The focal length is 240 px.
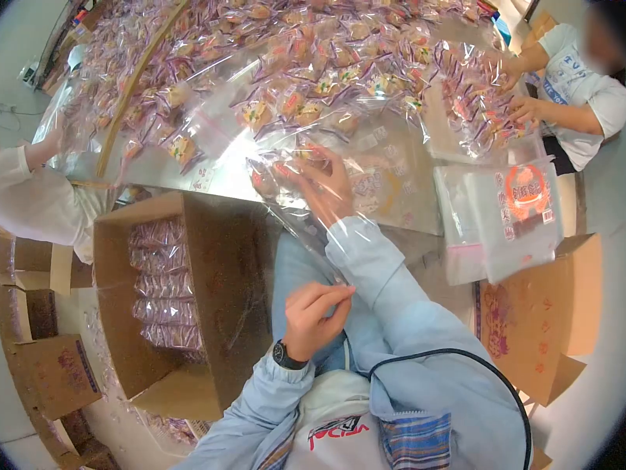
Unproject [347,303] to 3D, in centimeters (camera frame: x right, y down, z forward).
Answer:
(4.8, 9.2, 31.3)

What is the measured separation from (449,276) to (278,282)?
37.6 cm

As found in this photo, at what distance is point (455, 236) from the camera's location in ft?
1.343

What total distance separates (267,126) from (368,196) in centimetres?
25.7

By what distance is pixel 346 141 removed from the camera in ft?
1.471

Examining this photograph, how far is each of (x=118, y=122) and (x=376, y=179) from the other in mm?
540

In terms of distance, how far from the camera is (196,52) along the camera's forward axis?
0.426 metres

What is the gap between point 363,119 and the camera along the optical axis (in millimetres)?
463

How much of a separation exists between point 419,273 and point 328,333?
2.994ft

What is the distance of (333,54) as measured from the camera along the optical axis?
0.430m

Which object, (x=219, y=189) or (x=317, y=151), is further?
(x=219, y=189)

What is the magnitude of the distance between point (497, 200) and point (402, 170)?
23.8 centimetres

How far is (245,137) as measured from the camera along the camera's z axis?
18.55 inches

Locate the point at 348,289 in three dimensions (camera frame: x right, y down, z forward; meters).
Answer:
(0.046, 0.070, 0.302)

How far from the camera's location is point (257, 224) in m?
1.087

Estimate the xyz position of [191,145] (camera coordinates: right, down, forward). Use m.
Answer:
(-0.256, -0.191, 0.441)

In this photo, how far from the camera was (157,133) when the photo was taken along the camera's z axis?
0.446 meters

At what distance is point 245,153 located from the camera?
473 millimetres

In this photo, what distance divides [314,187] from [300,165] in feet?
0.159
